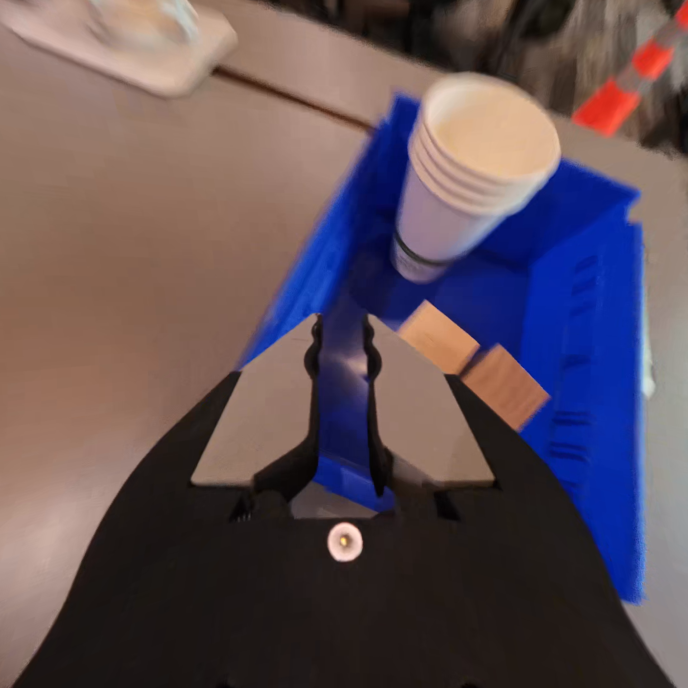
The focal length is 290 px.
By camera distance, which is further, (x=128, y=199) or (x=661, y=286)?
(x=661, y=286)

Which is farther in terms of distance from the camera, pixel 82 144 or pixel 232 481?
pixel 82 144

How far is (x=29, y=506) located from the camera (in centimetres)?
20.0

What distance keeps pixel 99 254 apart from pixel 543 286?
42.8 cm

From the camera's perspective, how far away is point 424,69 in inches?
16.65

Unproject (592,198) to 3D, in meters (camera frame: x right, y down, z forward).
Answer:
(0.209, -0.123, 0.244)

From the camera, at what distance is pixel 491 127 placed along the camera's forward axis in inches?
7.97

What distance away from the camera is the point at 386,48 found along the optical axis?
165.4cm

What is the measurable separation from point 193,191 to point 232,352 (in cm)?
18.6

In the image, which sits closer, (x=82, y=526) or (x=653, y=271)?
(x=82, y=526)

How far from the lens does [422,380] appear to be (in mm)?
92

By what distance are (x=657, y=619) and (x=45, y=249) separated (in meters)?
0.590

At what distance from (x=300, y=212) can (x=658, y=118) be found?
9.494 feet

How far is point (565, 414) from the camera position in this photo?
20.4cm

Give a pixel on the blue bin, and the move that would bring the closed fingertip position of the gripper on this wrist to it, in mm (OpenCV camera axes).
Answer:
(595, 335), offset (185, 8, 59)

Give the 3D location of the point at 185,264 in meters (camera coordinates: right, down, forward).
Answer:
(-0.151, -0.075, 0.275)

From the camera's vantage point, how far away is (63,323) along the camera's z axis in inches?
9.60

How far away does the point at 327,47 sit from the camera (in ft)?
1.352
